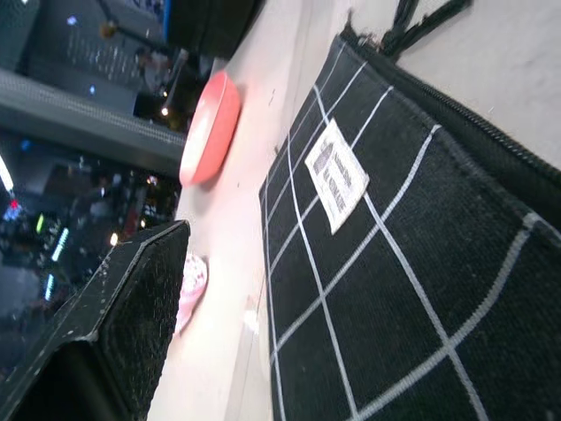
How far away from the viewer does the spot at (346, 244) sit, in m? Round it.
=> 0.13
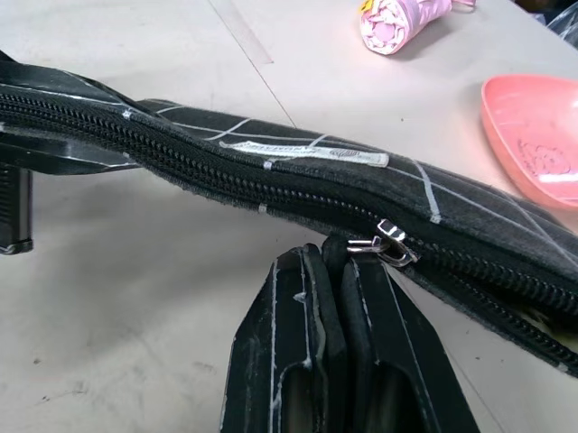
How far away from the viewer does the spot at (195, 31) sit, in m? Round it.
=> 0.32
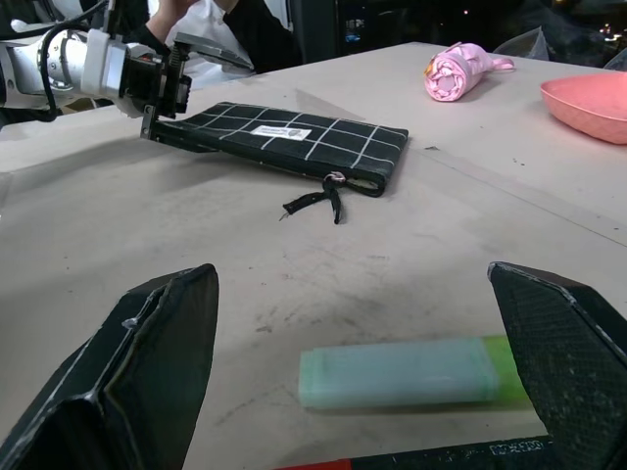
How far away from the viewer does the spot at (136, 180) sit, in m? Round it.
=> 0.36
